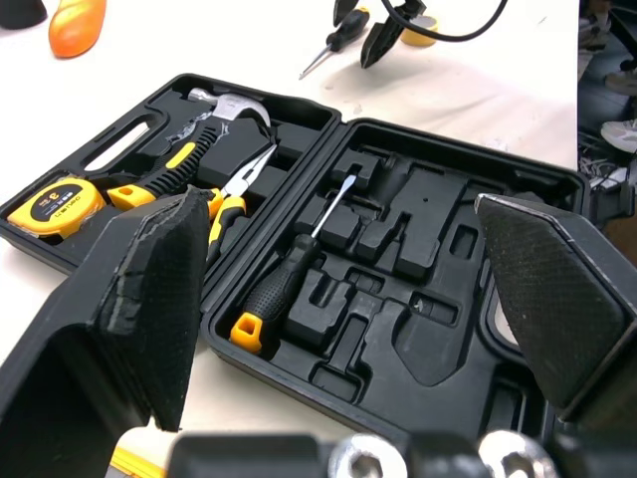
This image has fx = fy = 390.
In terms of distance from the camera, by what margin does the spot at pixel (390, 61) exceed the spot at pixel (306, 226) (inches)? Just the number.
7
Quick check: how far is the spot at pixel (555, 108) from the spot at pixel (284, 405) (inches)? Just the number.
15
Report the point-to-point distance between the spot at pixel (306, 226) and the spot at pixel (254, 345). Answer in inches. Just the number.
4
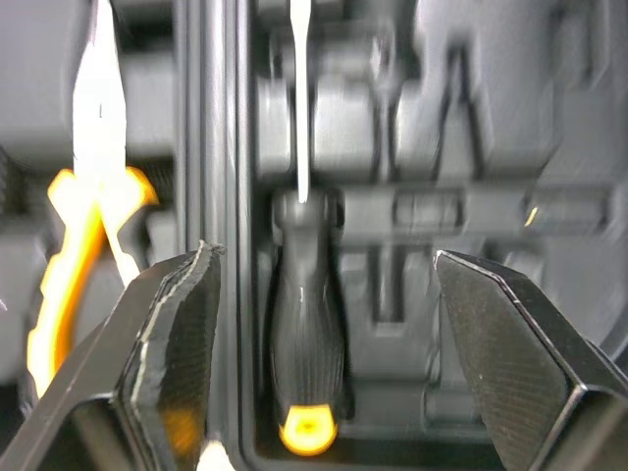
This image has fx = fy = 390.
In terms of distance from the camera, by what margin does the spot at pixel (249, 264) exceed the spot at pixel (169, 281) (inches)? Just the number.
2
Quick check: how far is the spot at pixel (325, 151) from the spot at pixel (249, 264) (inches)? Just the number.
2
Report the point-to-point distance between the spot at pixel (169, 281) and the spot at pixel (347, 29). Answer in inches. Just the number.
4
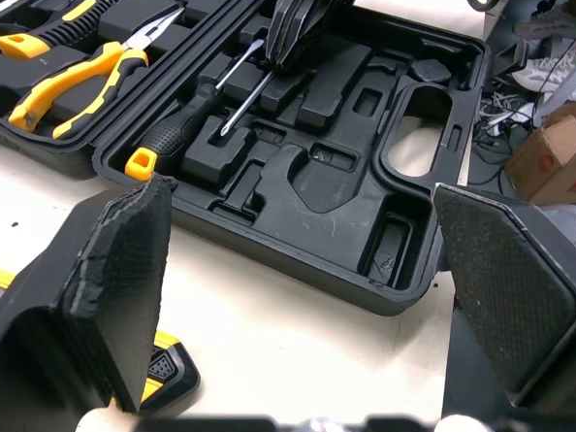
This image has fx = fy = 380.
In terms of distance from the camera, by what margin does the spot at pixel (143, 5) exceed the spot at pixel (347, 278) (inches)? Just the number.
5
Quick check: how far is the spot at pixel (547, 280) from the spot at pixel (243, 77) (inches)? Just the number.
10
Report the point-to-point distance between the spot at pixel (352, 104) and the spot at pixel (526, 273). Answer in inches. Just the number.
9
